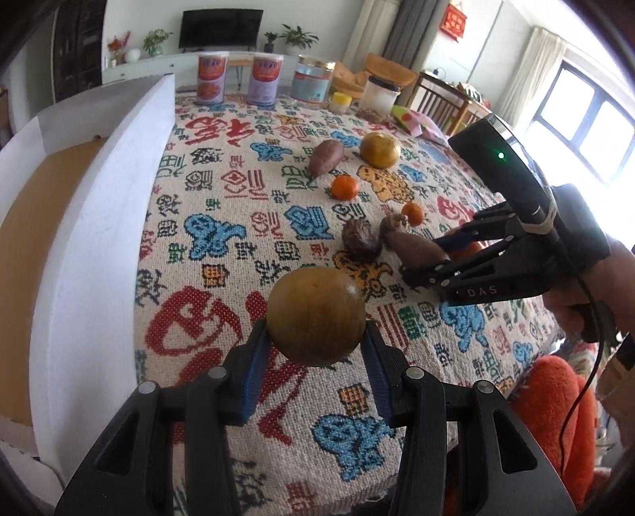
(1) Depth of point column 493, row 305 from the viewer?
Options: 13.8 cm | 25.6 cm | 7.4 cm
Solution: 25.6 cm
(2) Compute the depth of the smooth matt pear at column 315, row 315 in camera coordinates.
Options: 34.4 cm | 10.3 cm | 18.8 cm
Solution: 10.3 cm
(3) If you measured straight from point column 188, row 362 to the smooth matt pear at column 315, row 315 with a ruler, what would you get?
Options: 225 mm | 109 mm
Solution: 109 mm
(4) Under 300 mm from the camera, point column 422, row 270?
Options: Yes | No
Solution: Yes
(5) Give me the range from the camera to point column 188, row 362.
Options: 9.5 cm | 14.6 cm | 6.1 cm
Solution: 14.6 cm
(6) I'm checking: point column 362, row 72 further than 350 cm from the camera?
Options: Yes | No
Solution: No
